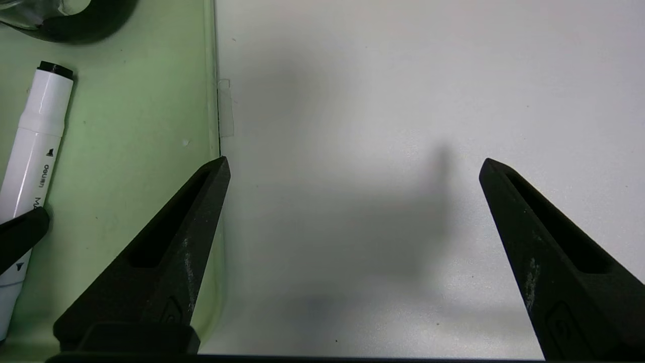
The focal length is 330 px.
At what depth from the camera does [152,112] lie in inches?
6.86

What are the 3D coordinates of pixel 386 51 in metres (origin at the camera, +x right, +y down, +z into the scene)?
(0.032, -0.069, 0.168)

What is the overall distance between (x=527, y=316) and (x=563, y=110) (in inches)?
3.89

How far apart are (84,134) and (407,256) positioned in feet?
0.598

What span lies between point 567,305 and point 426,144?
98 millimetres

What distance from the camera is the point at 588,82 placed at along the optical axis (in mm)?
156

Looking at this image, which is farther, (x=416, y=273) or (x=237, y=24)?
(x=237, y=24)

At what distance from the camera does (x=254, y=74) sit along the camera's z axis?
0.173m

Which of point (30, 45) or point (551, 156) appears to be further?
point (30, 45)

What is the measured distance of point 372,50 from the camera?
0.169 m

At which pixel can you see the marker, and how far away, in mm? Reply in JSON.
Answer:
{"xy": [38, 140], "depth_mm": 169}

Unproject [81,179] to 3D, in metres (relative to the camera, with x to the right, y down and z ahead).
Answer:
(-0.131, -0.004, 0.175)

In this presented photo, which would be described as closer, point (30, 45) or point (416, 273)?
point (416, 273)

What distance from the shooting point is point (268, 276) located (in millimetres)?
164

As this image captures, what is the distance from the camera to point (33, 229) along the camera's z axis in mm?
162

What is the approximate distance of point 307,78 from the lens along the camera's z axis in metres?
0.170

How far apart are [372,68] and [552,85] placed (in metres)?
0.088

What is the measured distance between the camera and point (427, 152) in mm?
161
